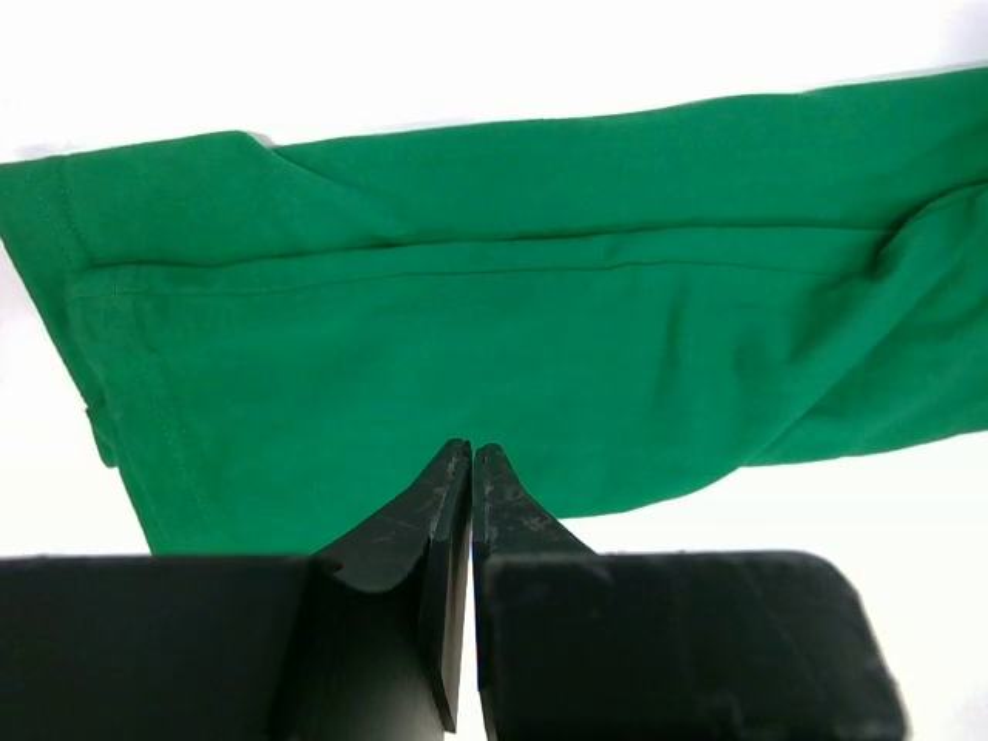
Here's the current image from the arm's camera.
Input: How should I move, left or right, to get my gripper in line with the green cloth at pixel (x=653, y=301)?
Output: Right.
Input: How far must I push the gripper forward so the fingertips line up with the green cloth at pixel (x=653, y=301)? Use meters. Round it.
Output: Roughly 0.09 m.
